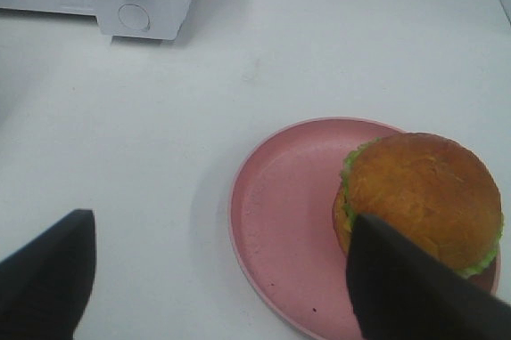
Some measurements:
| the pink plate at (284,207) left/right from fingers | right: 5.0 cm |
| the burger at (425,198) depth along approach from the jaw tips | 13.3 cm |
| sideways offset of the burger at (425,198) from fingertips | right: 11.4 cm |
